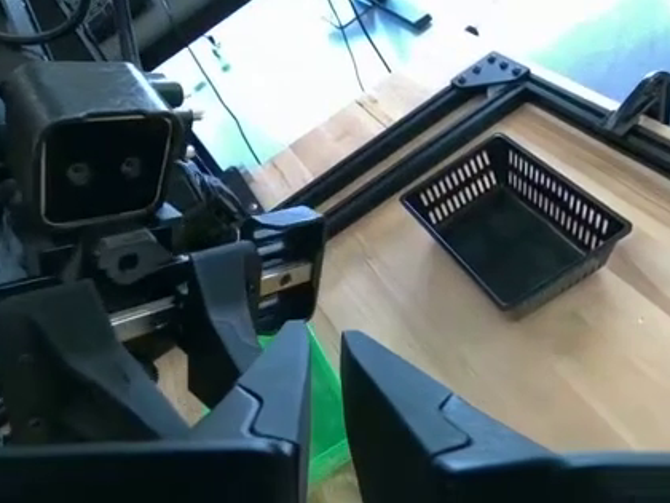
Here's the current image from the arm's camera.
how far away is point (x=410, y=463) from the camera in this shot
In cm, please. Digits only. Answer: 6.6
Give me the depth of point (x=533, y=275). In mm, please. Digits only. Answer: 456
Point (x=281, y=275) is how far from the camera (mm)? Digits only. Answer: 227
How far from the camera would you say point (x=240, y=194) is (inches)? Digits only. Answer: 25.0
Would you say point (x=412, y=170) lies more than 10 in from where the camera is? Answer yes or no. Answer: yes
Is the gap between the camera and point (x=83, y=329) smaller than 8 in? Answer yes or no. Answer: yes
